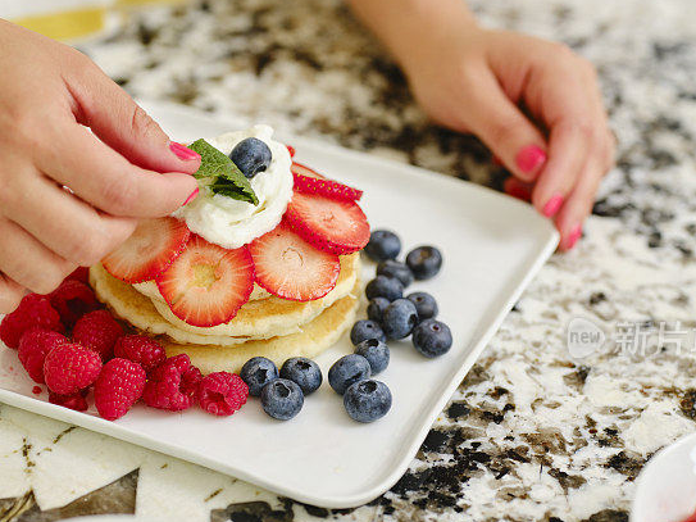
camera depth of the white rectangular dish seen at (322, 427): 47.1 centimetres.
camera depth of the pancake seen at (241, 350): 49.1 centimetres.
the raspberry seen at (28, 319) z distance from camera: 48.3 centimetres.
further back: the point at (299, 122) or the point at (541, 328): The point at (299, 122).
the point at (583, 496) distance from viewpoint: 45.2 centimetres.
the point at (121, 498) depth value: 44.7 centimetres.
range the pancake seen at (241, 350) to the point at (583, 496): 12.6 centimetres.
